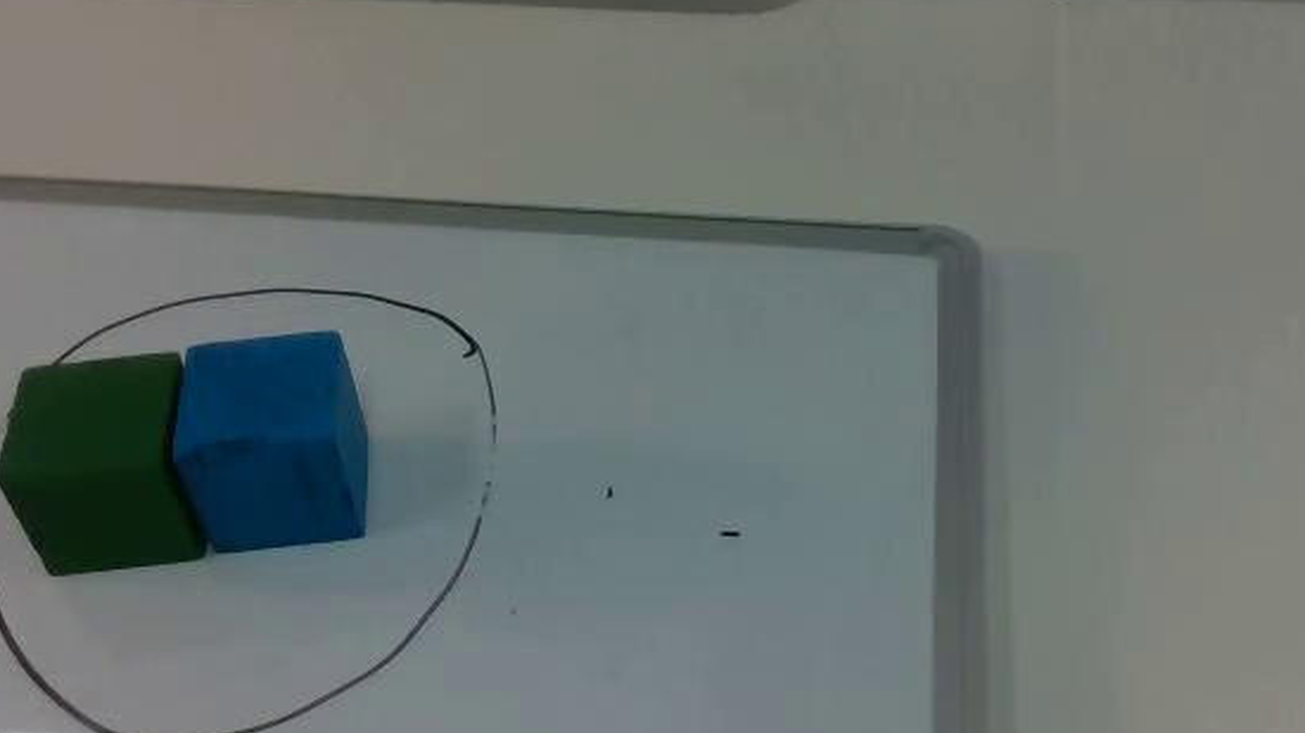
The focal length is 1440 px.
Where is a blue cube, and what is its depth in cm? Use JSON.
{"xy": [269, 440], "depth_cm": 43.9}
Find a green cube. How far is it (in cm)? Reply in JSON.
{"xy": [84, 468], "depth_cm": 43.5}
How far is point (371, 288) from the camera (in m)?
0.56
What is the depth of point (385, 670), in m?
0.45
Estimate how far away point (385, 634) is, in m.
0.45
